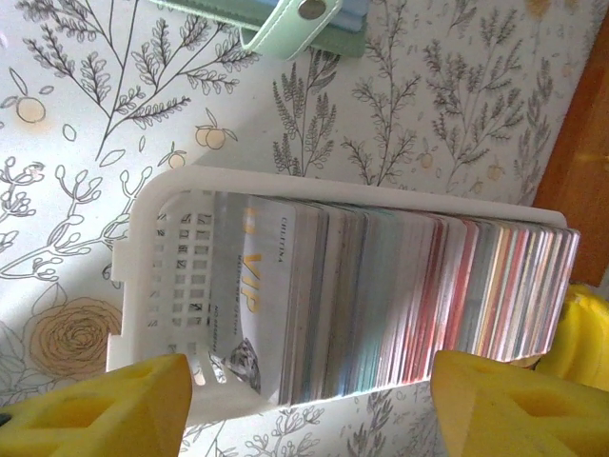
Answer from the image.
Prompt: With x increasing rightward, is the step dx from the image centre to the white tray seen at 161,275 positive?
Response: no

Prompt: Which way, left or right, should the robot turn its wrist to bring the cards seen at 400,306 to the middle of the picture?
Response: right

